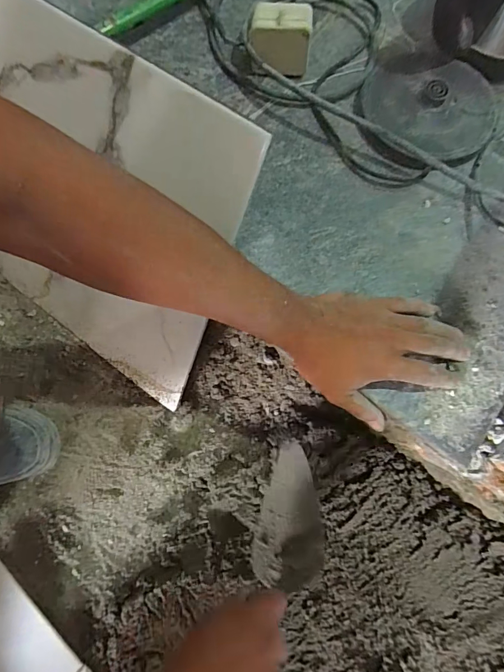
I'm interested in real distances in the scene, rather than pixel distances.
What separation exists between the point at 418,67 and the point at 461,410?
15.56 inches

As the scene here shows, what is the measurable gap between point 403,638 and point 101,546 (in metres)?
0.388

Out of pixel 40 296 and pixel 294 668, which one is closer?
pixel 294 668

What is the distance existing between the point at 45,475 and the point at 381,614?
0.463m

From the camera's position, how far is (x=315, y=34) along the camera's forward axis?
48.1 centimetres

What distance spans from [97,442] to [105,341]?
14.2 centimetres

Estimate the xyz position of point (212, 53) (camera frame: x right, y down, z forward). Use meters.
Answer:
(-0.048, -0.341, 0.460)

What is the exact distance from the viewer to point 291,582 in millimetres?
423

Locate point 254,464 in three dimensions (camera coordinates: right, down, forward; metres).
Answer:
(0.002, 0.170, 0.518)

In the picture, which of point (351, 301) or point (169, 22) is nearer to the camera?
point (351, 301)

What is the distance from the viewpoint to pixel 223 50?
18.38 inches

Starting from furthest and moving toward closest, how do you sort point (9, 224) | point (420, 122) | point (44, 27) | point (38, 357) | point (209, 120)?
1. point (38, 357)
2. point (420, 122)
3. point (44, 27)
4. point (209, 120)
5. point (9, 224)

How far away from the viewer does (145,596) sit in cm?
46.5

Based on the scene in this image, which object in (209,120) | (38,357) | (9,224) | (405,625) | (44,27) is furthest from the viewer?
(38,357)

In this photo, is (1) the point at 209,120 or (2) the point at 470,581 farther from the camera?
(2) the point at 470,581

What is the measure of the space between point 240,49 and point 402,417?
0.453 meters

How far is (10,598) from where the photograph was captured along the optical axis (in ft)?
1.536

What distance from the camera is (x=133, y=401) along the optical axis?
1.843ft

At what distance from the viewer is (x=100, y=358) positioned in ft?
1.906

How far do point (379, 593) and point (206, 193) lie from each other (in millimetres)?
500

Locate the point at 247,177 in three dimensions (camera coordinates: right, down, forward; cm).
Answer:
(-0.4, -12.4, 29.9)

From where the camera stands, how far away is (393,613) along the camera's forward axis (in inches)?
18.77

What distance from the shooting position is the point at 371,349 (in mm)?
329
